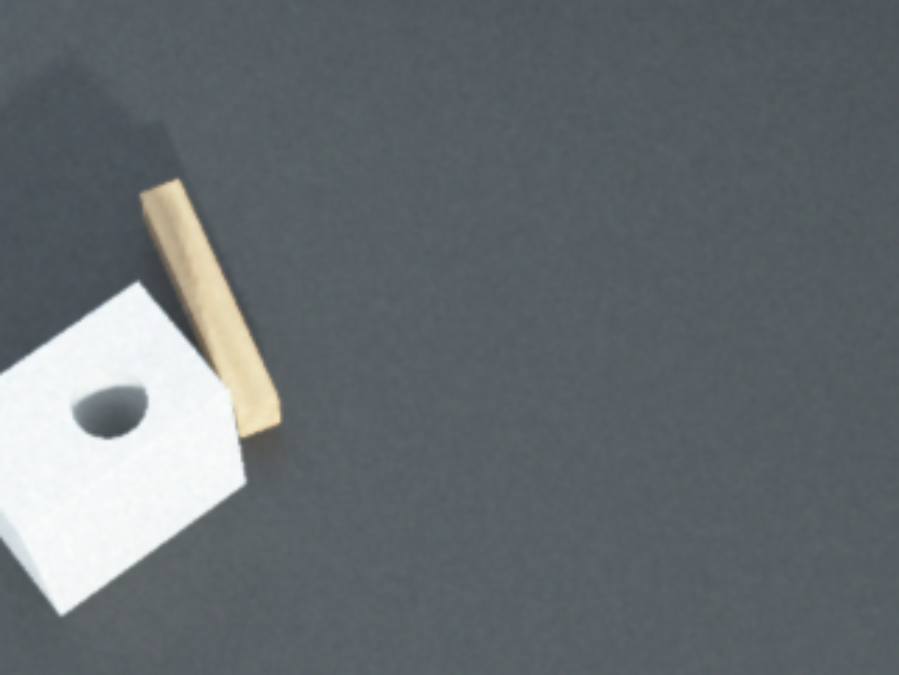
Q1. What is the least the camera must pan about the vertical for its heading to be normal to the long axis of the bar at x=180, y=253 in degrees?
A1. 66°

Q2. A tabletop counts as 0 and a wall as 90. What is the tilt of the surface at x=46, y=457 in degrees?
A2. 0°

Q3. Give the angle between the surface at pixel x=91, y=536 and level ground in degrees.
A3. 90°

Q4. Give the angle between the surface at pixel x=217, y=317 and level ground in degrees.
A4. 1°

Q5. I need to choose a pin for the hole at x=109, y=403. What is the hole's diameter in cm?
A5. 2cm

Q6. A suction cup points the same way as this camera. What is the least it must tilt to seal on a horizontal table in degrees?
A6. 26°

